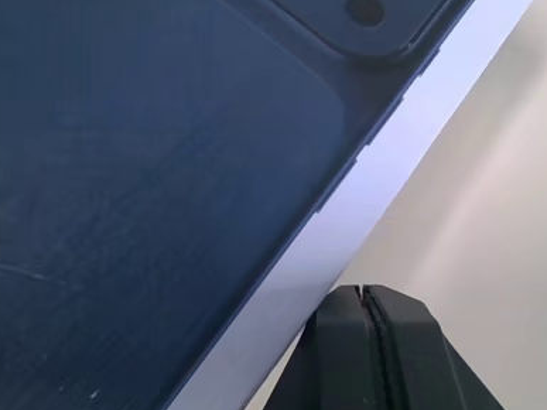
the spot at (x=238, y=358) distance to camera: 8.3 cm
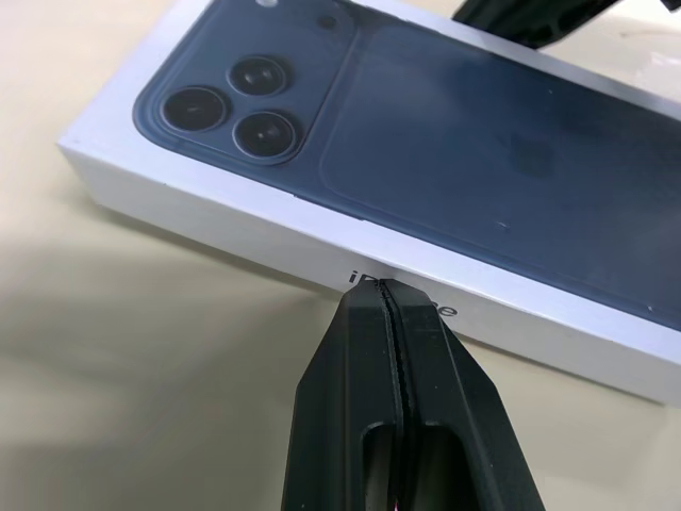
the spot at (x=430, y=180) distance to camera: 10.1 cm
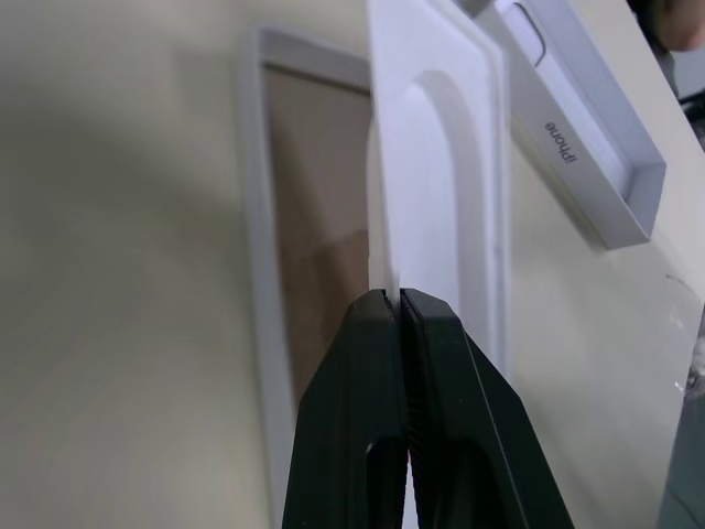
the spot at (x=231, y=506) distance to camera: 12.6 cm
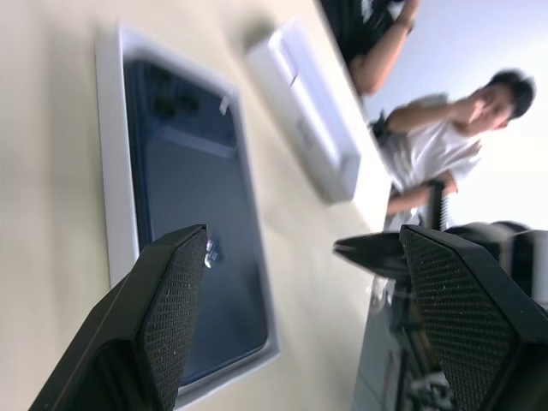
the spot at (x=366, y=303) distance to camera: 39.6 cm
